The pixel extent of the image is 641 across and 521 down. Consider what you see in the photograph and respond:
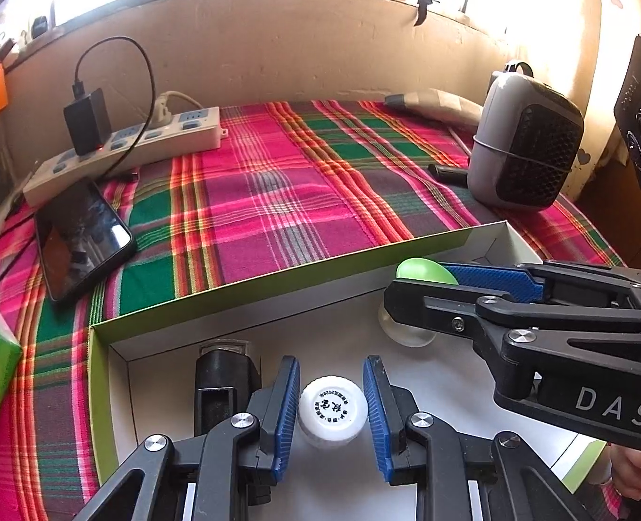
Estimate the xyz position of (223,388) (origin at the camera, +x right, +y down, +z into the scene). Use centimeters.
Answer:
(-3.6, 4.6, 9.5)

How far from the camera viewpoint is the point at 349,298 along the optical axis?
0.15 m

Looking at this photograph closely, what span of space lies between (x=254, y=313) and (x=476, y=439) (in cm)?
10.5

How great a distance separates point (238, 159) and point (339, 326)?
0.19 m

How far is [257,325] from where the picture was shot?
138 millimetres

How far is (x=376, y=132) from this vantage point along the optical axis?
1.081 feet

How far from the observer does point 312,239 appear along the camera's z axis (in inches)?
7.26

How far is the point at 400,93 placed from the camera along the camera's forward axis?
0.46m

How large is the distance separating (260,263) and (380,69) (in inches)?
17.29

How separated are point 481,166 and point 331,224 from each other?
14.5 cm

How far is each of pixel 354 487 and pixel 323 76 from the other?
1.644 ft

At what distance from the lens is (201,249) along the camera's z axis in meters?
0.17

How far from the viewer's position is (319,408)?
0.10 metres

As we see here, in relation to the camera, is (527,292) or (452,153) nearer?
(527,292)

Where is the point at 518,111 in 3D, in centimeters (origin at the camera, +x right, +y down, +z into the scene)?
(15.1, -12.2, 16.6)

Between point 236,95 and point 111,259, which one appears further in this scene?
point 236,95

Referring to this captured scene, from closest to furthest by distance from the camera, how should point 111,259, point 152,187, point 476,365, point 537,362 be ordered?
point 537,362, point 476,365, point 111,259, point 152,187

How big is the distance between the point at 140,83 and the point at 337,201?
1.189 feet

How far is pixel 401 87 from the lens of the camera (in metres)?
0.45

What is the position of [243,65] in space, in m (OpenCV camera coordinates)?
(-0.116, -0.293, 0.353)

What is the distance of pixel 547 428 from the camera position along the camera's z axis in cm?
10.4

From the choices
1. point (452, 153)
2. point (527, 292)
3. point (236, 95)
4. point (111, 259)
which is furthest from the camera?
point (236, 95)
